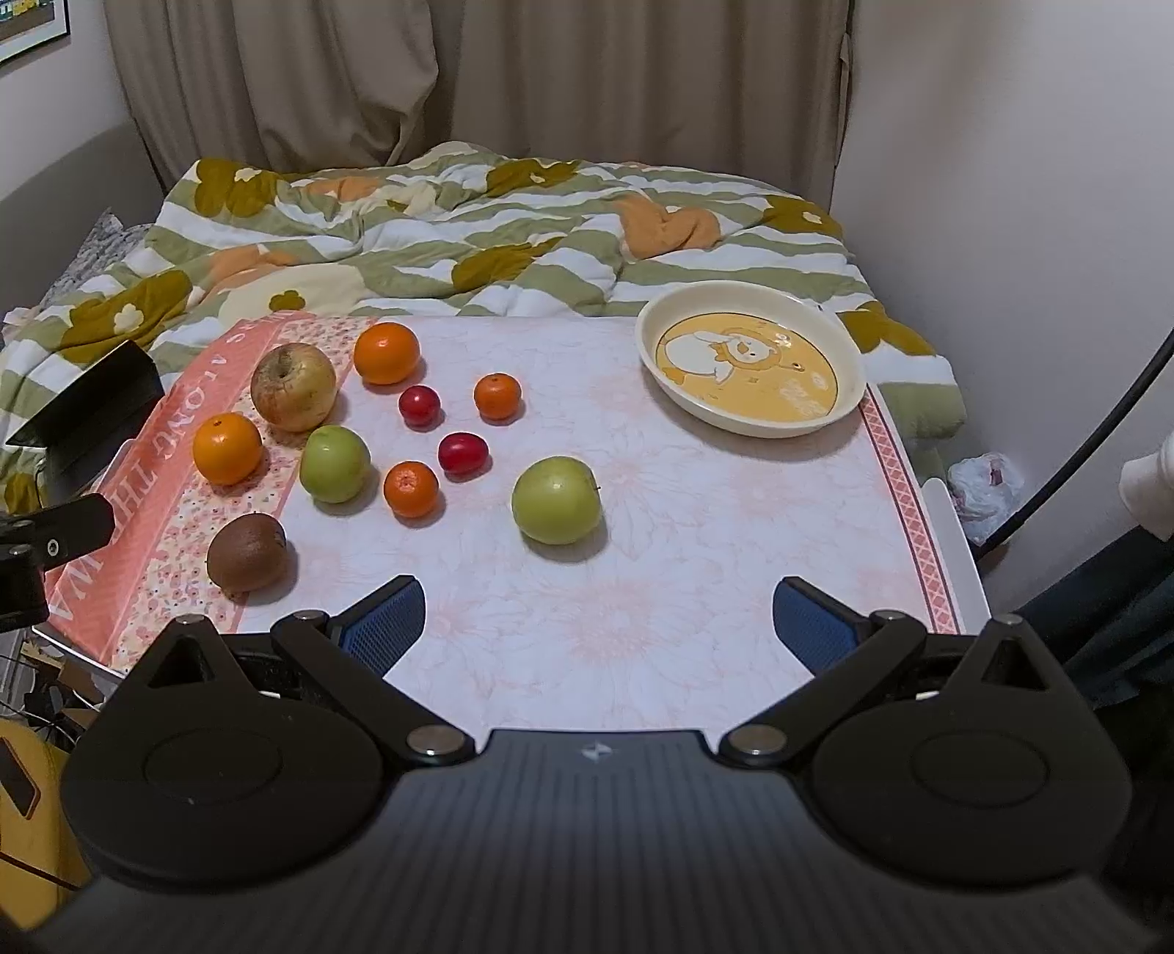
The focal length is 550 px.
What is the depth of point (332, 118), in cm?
117.3
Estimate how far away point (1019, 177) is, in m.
0.593
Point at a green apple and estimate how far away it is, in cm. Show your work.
Location: (556, 494)
Edges: (547, 458), (563, 544)
Apparent size = sqrt((563 - 547)^2 + (544 - 458)^2) = 87 px
Real size ≈ 5.2 cm
Depth = focal length * real size / apparent size = 550 * 5.2 / 87 = 32.9 cm
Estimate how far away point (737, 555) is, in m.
0.338
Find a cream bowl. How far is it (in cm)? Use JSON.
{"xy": [695, 299], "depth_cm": 49.4}
